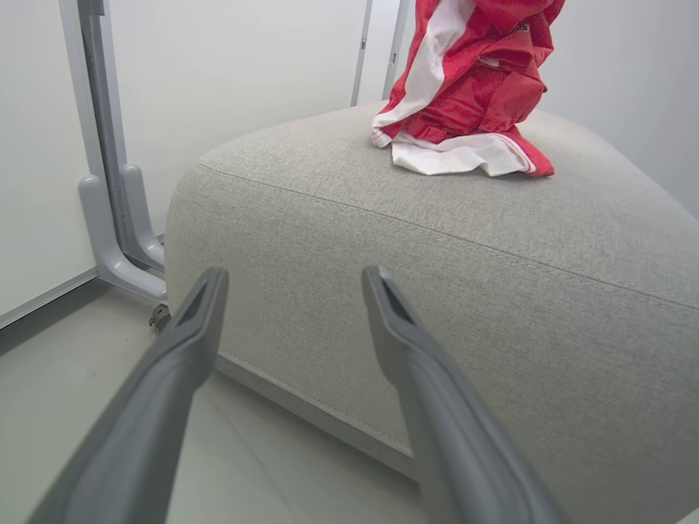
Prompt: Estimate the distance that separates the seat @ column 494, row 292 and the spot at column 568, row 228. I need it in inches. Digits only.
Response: 3.0

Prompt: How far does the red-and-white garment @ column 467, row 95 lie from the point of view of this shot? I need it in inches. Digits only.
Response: 13.8

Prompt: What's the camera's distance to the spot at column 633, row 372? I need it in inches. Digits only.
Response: 9.7

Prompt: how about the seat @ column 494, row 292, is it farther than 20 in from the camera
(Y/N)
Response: N

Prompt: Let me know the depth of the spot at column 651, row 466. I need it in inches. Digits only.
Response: 10.3

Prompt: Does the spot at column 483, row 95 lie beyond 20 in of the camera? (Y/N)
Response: N

